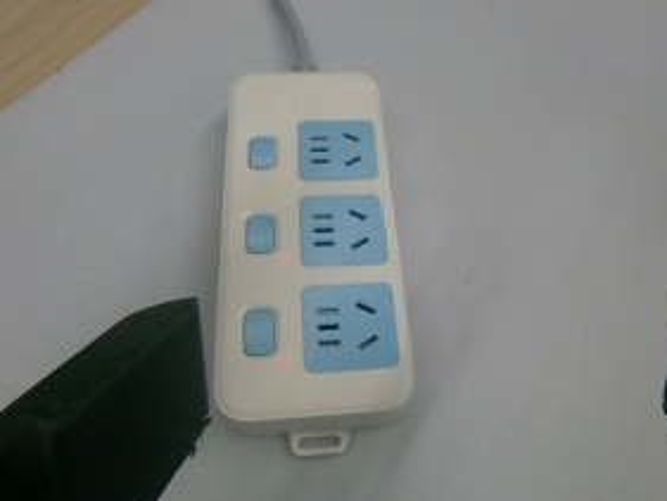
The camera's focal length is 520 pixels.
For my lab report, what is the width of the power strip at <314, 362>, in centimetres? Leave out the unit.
6.9
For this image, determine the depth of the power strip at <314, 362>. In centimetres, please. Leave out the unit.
18.5
